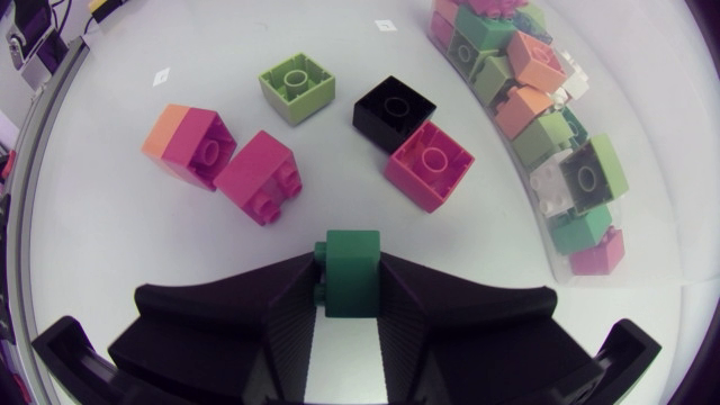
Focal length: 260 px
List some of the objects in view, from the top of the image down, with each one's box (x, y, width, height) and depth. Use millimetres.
- light green toy brick: [454, 4, 62, 47]; 123 mm
- pink toy brick: [431, 12, 23, 38]; 161 mm
- orange toy brick: [506, 32, 60, 61]; 95 mm
- light green toy brick: [259, 53, 76, 73]; 129 mm
- light green toy brick: [472, 56, 42, 51]; 131 mm
- black toy brick: [352, 75, 83, 79]; 124 mm
- orange toy brick: [495, 87, 57, 54]; 118 mm
- pink toy brick: [142, 105, 94, 86]; 101 mm
- light green toy brick: [512, 111, 61, 55]; 105 mm
- pink toy brick: [384, 122, 90, 91]; 124 mm
- pink toy brick: [215, 130, 88, 96]; 98 mm
- white toy brick: [530, 150, 44, 68]; 110 mm
- light green toy brick: [315, 231, 65, 87]; 86 mm

